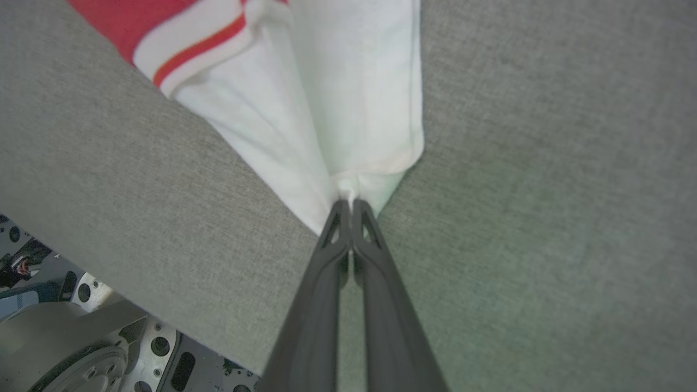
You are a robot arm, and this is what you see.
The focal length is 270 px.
How far from the camera would you say point 257,323 is in inches?

approximately 4.5in

What distance is there between point 52,222 and point 569,135 in inches?

approximately 9.6in

Can you tell how far point 52,222 is from the camera in inches?

approximately 5.2in

